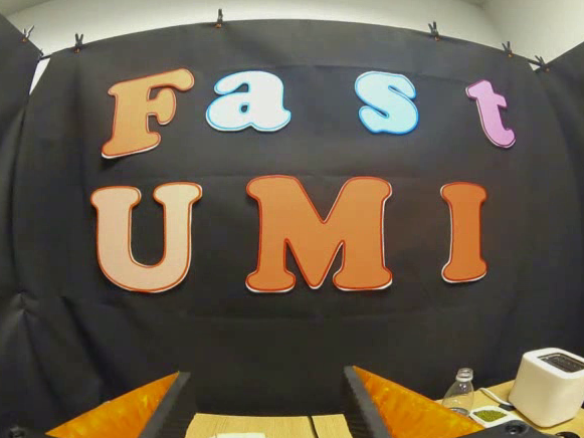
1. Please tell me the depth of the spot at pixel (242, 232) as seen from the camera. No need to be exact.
68 cm, roughly.
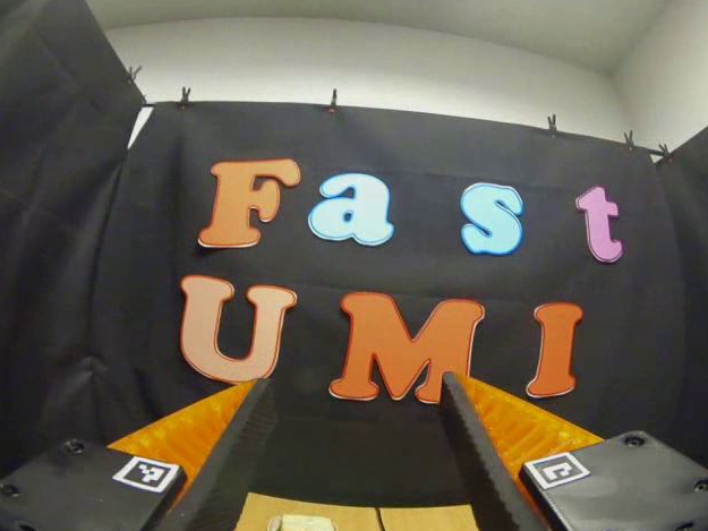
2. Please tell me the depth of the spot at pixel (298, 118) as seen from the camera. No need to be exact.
97 cm, roughly.
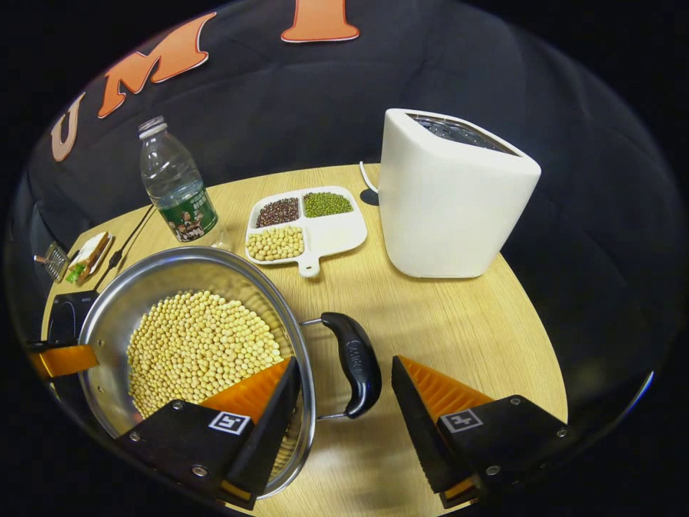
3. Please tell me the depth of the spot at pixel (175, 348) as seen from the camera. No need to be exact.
18 cm, roughly.
